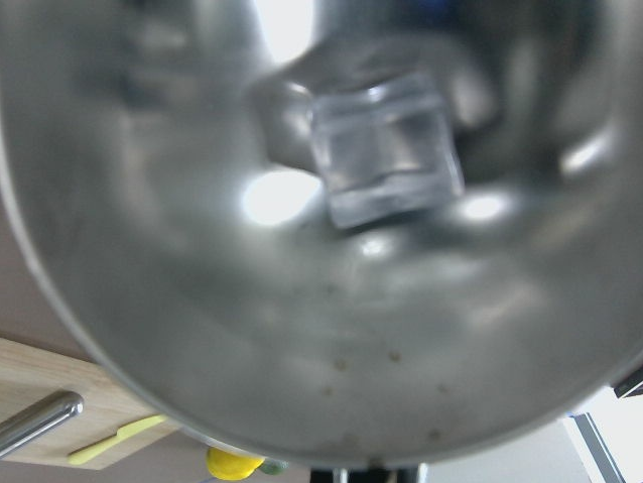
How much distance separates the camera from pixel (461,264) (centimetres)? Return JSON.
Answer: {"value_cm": 17.5}
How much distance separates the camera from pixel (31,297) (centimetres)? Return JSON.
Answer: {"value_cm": 37.0}
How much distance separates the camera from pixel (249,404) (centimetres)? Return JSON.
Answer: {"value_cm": 12.4}
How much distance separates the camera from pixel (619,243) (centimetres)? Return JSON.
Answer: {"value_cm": 15.5}
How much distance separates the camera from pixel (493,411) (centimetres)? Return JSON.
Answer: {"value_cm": 12.5}
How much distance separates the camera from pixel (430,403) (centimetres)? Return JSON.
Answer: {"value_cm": 12.8}
